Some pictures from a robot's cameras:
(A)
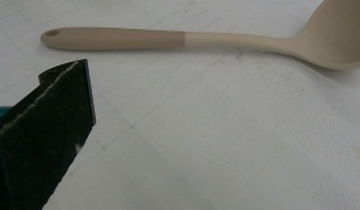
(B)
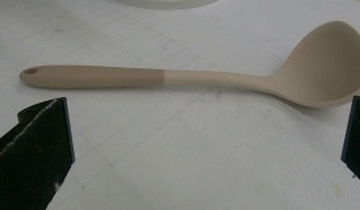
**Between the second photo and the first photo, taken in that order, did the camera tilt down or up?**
down

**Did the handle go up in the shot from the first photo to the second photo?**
no

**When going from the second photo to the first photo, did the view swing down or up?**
down

